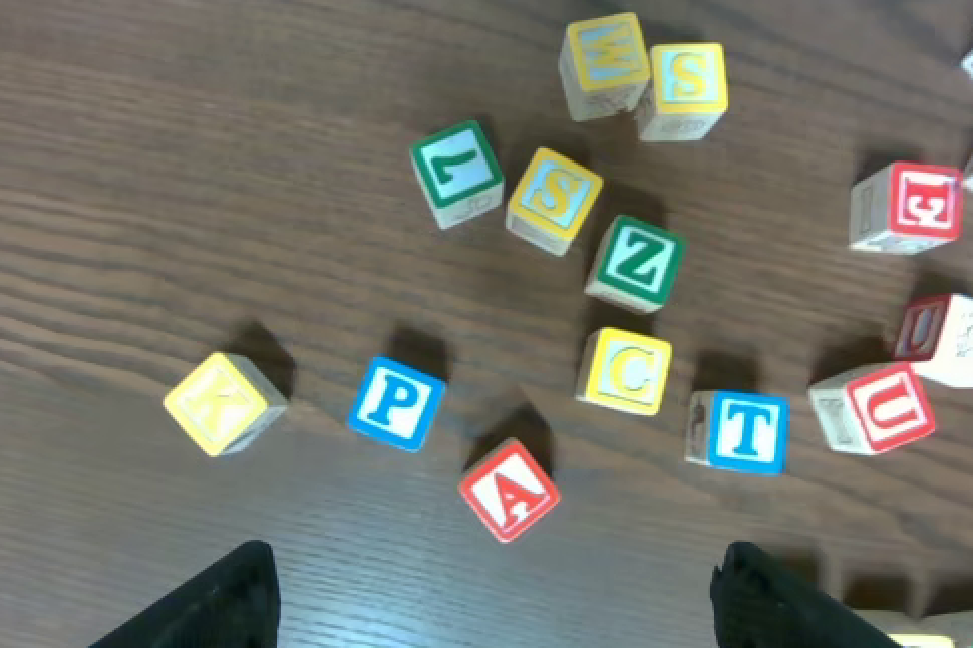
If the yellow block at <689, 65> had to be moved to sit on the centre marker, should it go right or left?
Left.

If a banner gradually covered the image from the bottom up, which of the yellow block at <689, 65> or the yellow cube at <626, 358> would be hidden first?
The yellow cube.

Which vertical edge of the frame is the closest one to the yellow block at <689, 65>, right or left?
Right.

